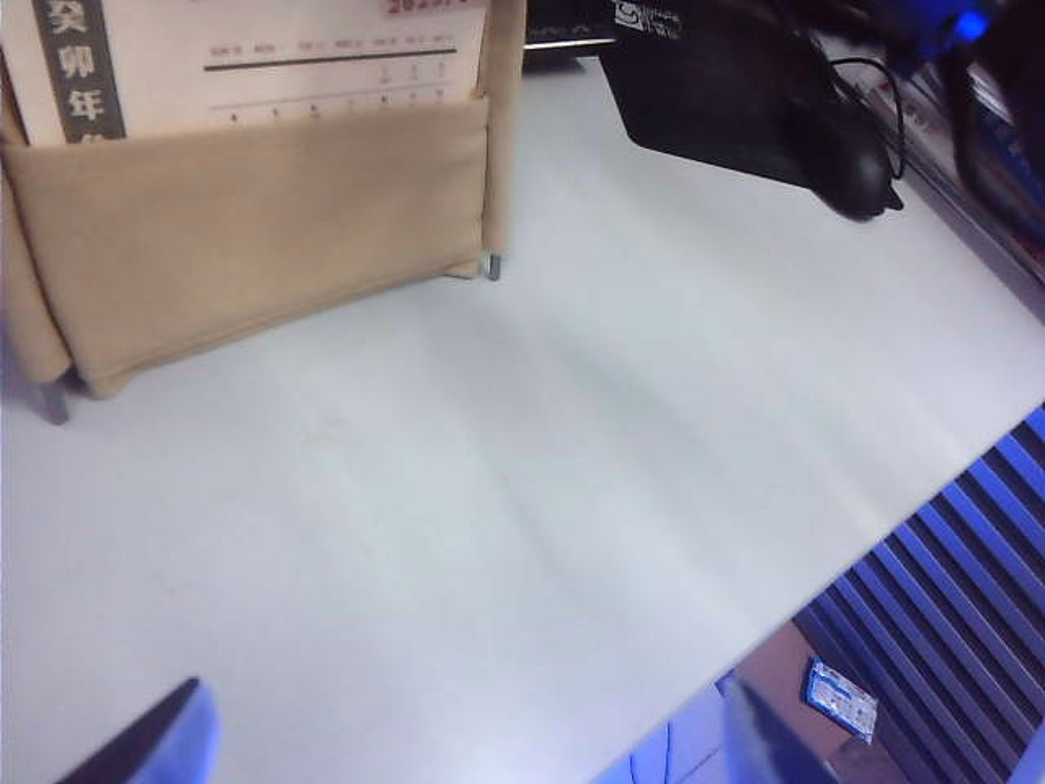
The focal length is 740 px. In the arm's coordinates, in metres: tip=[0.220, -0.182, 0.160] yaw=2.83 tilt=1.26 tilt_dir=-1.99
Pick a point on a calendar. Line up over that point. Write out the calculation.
Calendar: at (103, 69)
Going straight down, the gripper lands: below the image
Error right in the image ≈ -0.107 m
Error up in the image ≈ 0.164 m
Image right, in the arm's axes = (cos(yaw), sin(yaw)) = (cos(2.83), sin(2.83)) = (-0.952, 0.307)
Image up, in the arm's axes = (-sin(yaw), cos(yaw)) = (-0.307, -0.952)
Move = error right × image right + error up × image up = -0.107 × (-0.952, 0.307) + 0.164 × (-0.307, -0.952) = (0.052, -0.189) m
Target = tip + move = (0.220, -0.182) + (0.052, -0.189) = (0.272, -0.371) m
Length of the move = √(0.052² + (-0.189)²) = 0.196 m
Lined up already (within 0.02 m)? 0.196 ≥ 0.02, so no
